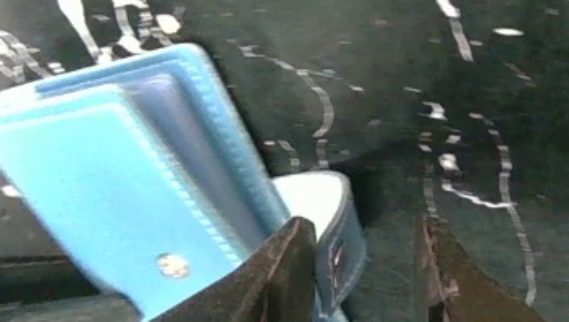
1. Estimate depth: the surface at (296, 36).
Approximately 6.2 in.
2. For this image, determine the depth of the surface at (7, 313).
Approximately 8.0 in.
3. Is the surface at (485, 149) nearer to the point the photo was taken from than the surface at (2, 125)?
Yes.
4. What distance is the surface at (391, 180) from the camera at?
Approximately 6.7 in.
